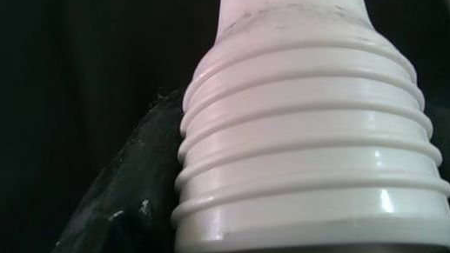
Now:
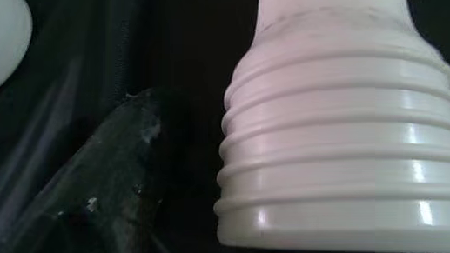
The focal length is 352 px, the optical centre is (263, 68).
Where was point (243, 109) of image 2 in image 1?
moved
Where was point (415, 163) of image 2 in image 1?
moved
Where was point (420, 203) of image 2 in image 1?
moved
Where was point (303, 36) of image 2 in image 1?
moved
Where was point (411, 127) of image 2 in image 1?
moved
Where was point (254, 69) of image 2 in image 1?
moved
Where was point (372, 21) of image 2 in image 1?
moved
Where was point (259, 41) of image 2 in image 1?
moved
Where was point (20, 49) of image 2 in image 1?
out of view
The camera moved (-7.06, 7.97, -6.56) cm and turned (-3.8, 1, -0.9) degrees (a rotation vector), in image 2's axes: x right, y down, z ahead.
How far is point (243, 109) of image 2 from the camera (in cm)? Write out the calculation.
Match in image 1: it moved, so can't triangulate
Depth ≈ 6.3 cm
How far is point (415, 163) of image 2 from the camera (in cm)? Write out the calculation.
Match in image 1: it moved, so can't triangulate
Depth ≈ 5.6 cm
